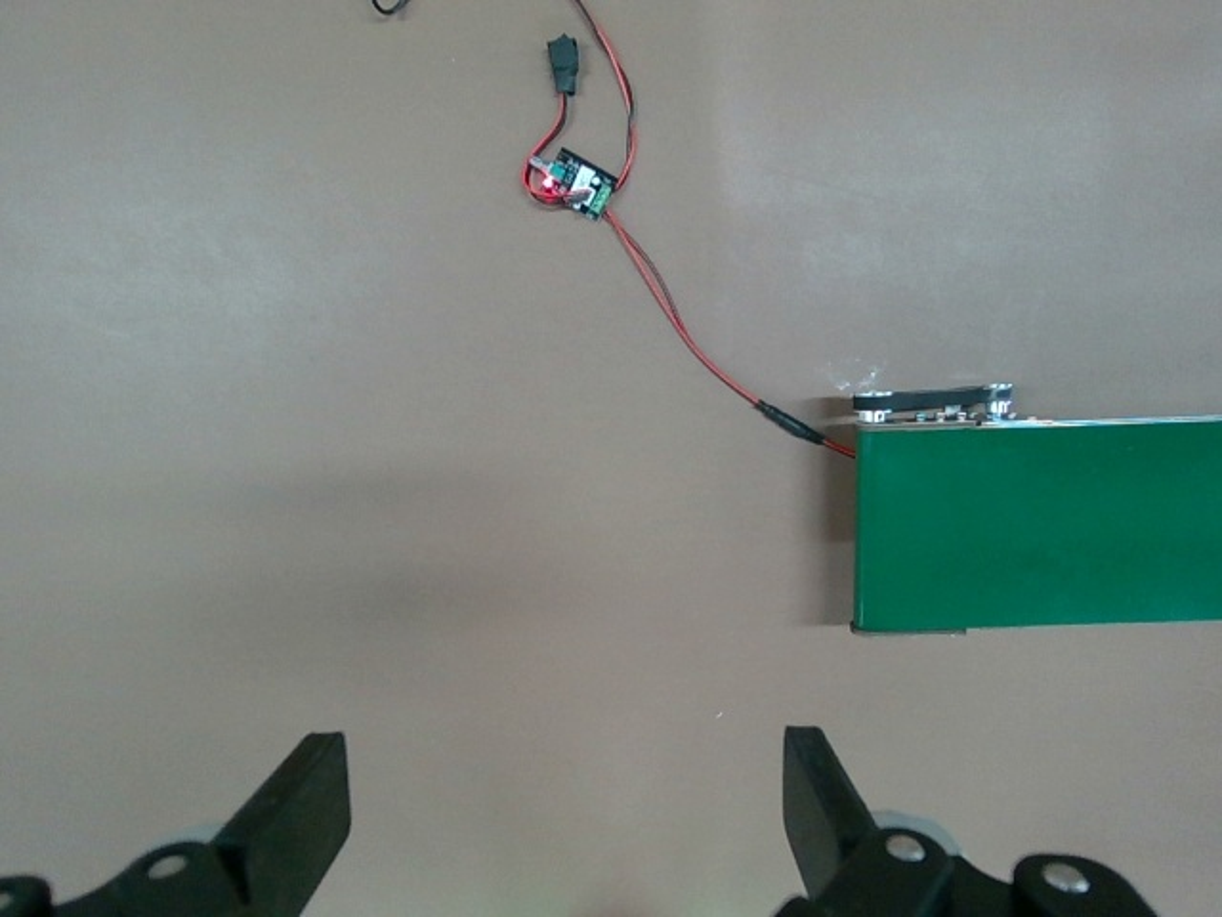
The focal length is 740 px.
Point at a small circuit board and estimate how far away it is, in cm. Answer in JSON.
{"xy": [587, 186], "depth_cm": 55.2}
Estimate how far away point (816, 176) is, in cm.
55.5
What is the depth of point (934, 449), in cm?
51.9
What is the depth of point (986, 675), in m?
0.623
